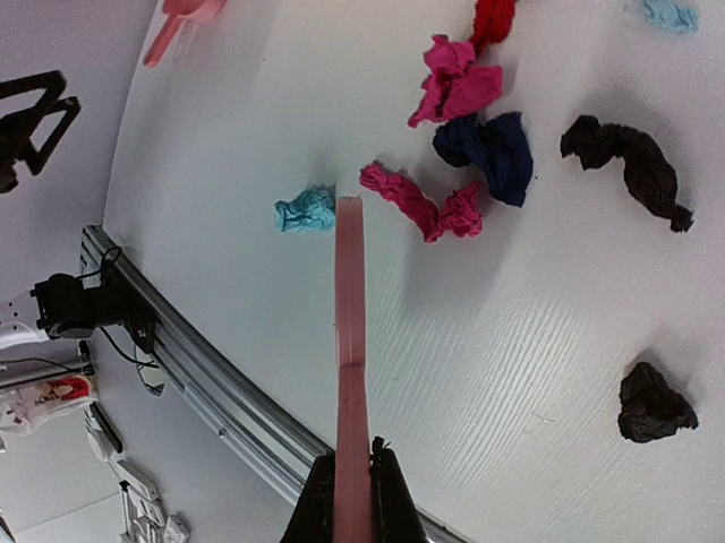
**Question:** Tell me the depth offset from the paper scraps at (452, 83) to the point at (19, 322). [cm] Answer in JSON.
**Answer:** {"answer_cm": 15.5}

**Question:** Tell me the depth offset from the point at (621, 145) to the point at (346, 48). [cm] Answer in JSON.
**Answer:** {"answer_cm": 11.7}

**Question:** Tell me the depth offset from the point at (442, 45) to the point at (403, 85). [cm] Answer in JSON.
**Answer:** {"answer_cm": 6.7}

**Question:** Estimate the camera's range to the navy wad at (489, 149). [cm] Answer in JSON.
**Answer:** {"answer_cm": 23.5}

